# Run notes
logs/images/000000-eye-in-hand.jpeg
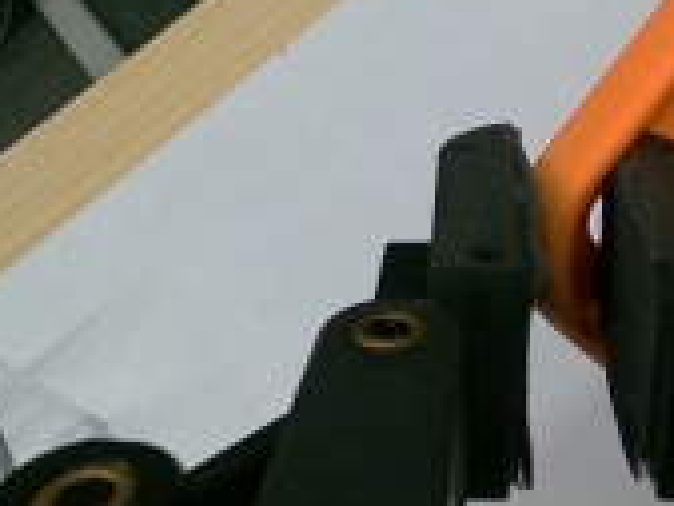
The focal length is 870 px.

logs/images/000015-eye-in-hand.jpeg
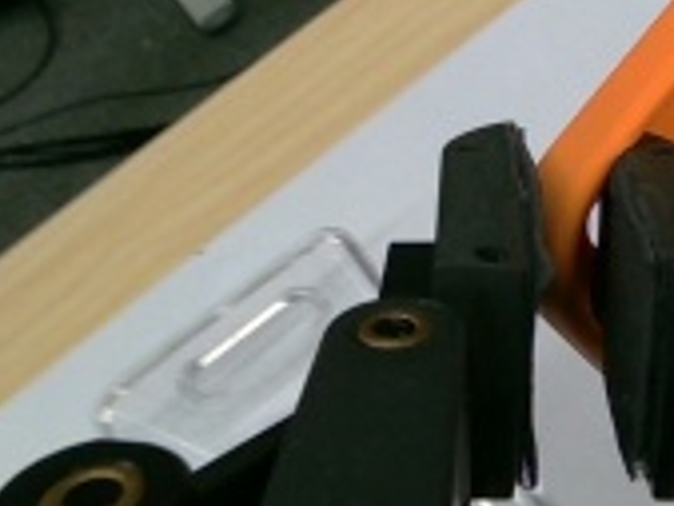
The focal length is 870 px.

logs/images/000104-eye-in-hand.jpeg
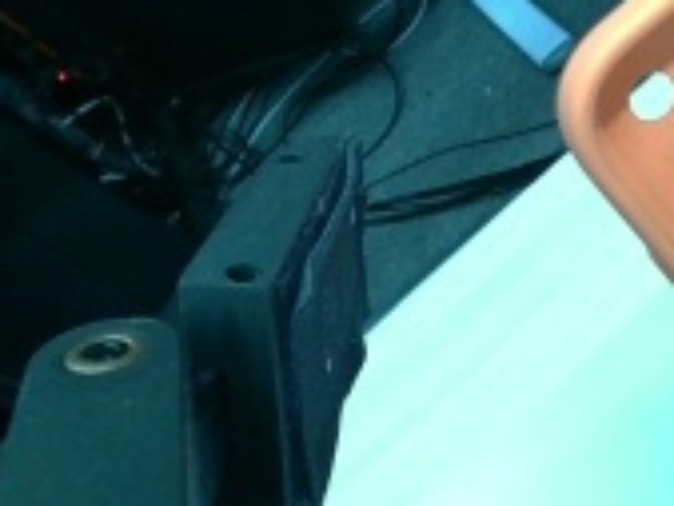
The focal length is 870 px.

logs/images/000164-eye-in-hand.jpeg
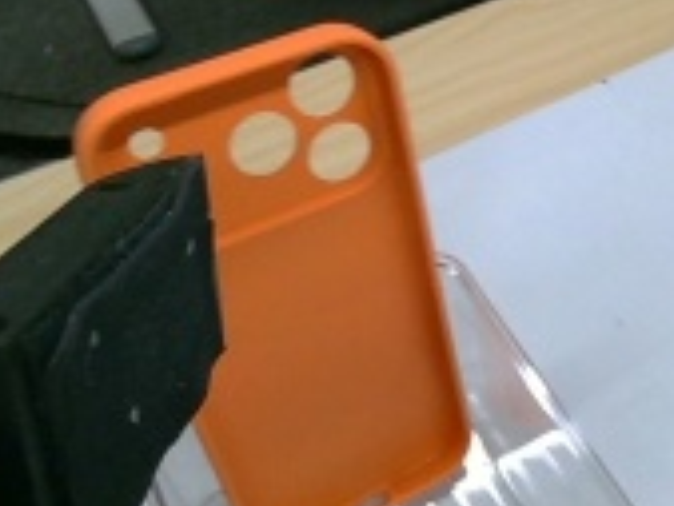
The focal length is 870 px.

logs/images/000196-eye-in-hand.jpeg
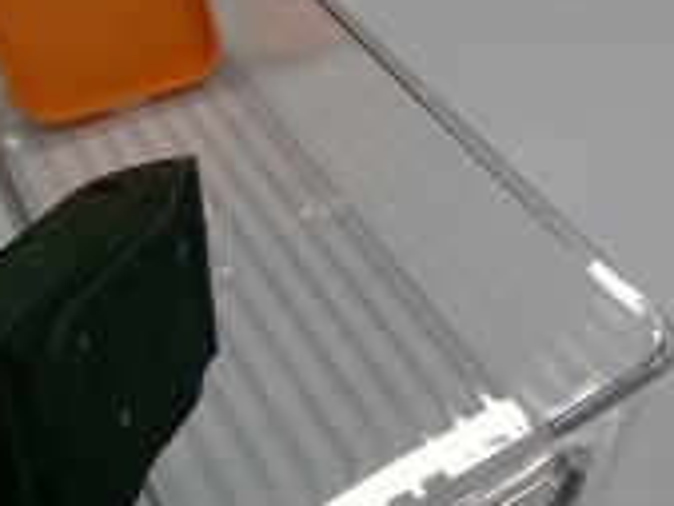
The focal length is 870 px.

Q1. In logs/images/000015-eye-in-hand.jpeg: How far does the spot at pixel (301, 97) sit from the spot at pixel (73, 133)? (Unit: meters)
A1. 1.090

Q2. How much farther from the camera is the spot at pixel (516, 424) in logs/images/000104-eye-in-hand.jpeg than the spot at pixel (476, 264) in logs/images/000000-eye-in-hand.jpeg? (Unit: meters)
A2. 0.193

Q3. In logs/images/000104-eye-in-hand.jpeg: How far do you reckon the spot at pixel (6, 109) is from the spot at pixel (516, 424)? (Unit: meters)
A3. 1.432

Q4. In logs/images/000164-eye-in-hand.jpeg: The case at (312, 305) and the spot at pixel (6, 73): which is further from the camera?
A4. spot at pixel (6, 73)

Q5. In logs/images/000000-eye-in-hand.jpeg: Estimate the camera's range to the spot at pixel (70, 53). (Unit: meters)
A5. 1.587

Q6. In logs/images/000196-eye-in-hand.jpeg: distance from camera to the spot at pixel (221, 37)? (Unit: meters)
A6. 0.366

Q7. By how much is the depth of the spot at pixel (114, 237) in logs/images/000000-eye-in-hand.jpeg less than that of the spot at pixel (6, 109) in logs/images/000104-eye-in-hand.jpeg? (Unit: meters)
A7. 1.161

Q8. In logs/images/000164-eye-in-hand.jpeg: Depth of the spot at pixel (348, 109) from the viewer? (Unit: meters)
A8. 0.219

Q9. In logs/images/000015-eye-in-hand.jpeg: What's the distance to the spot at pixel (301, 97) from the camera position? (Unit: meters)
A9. 0.454

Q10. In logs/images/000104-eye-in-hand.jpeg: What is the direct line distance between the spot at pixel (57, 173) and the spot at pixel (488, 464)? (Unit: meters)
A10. 1.116

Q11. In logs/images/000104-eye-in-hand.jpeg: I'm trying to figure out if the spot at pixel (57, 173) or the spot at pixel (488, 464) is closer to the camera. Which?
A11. spot at pixel (488, 464)

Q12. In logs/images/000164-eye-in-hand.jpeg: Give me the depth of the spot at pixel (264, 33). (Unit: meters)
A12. 1.398

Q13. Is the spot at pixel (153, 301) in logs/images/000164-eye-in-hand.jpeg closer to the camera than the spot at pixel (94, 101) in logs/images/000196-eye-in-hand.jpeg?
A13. Yep.

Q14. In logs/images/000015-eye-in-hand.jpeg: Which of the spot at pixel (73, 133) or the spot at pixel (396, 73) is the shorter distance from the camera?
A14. spot at pixel (396, 73)

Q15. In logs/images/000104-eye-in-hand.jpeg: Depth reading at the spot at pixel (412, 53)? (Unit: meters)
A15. 1.575

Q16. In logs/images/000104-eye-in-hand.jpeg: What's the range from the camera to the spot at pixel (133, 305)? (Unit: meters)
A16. 1.378

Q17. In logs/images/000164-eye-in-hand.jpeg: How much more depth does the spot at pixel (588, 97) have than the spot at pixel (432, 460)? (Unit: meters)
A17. 0.106

